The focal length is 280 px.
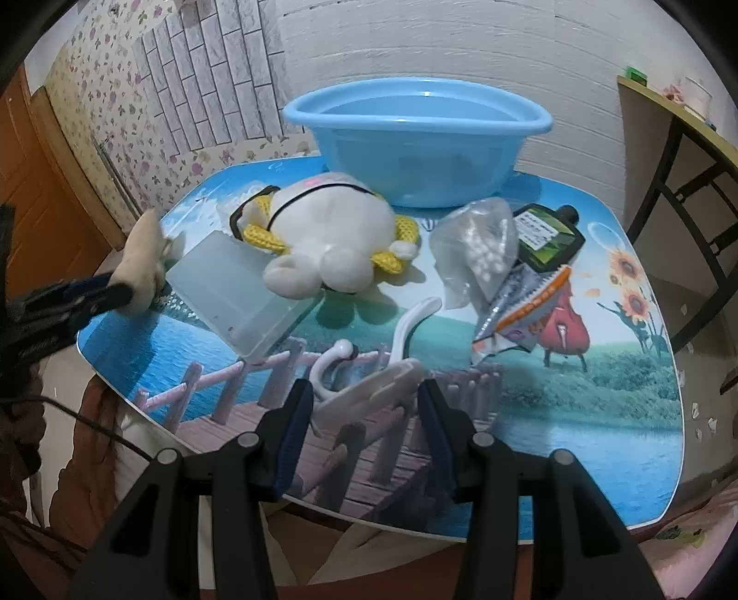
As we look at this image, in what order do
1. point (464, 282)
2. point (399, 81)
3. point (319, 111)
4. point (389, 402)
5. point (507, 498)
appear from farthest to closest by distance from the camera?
1. point (399, 81)
2. point (319, 111)
3. point (464, 282)
4. point (389, 402)
5. point (507, 498)

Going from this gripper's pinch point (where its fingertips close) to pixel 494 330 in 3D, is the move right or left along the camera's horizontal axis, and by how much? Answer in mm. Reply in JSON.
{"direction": "right", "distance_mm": 65}

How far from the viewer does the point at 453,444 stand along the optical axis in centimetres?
7.4

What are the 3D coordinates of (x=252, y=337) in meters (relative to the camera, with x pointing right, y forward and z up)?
(-0.061, 0.143, -0.014)

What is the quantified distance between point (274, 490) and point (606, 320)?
0.713 ft

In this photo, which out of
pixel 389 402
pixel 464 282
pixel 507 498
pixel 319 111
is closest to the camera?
pixel 507 498

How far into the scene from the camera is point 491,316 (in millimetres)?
138

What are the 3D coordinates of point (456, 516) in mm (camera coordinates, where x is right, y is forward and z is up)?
(41, 99, -93)

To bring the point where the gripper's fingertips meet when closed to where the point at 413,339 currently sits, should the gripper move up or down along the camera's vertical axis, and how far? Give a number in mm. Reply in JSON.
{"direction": "up", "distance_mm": 21}

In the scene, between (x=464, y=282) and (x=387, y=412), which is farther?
(x=464, y=282)

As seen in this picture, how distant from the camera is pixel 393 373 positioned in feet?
0.404

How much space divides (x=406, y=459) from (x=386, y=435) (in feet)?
0.051

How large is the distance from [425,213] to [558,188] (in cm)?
18.6

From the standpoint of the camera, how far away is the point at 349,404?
11.9 cm

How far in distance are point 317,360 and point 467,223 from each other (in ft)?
0.349

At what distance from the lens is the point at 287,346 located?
0.163 metres

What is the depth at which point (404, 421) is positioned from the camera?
0.130 m

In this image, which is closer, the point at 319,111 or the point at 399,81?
the point at 319,111

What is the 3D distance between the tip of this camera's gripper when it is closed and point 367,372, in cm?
1.9

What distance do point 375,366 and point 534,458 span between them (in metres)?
0.096

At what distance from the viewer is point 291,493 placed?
0.112 meters

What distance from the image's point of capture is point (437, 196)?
0.676 feet

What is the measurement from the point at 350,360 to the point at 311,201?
0.089m

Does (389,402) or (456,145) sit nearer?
(389,402)

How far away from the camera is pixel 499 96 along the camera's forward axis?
8.90 inches

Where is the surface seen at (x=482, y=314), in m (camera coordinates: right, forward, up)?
(0.065, 0.148, -0.002)

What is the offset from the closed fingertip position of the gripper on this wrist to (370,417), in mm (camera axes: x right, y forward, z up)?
(1, 4, -16)
